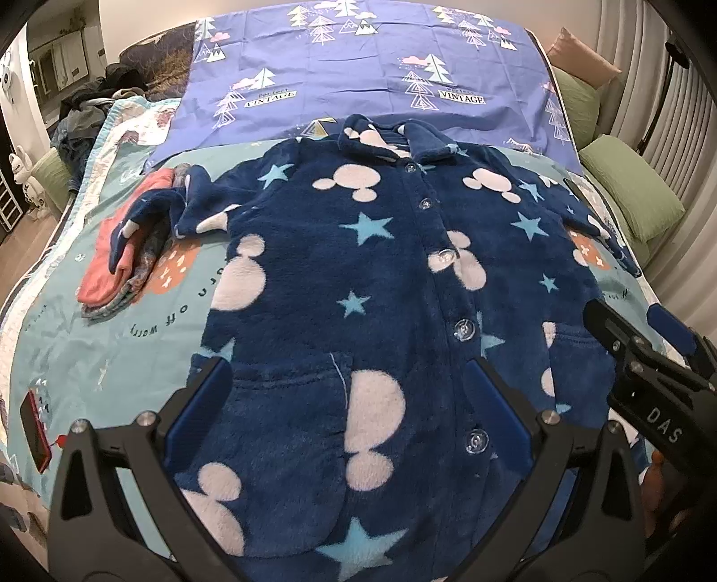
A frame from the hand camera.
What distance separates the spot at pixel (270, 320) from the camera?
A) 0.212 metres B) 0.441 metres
A
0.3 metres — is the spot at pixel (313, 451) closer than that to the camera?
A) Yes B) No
A
